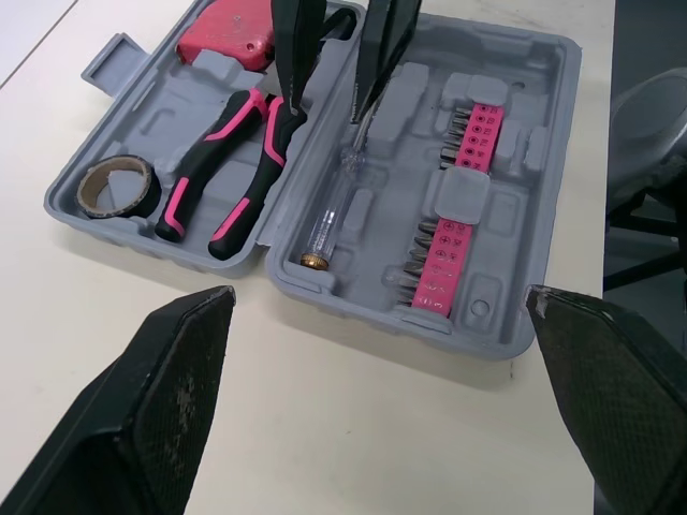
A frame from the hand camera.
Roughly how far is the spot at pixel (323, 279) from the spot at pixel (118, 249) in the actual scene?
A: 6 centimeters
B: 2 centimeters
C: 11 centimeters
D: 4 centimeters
C: 11 centimeters
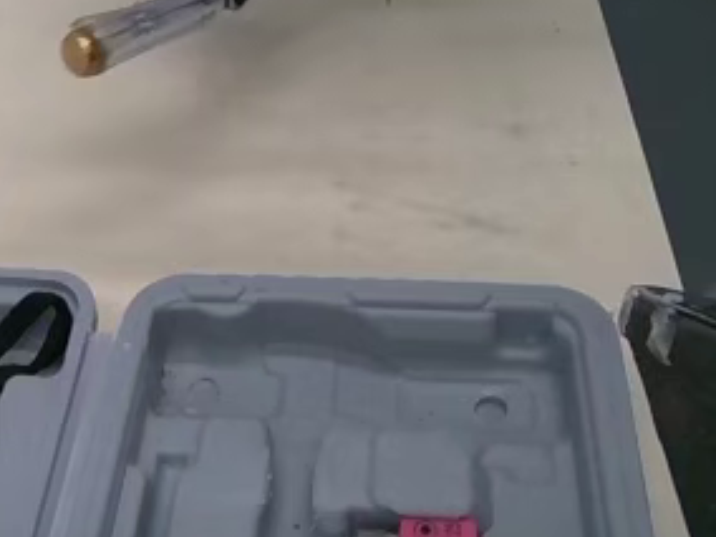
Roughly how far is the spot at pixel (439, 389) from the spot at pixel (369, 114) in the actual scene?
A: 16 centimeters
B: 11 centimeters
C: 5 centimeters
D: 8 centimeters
B: 11 centimeters
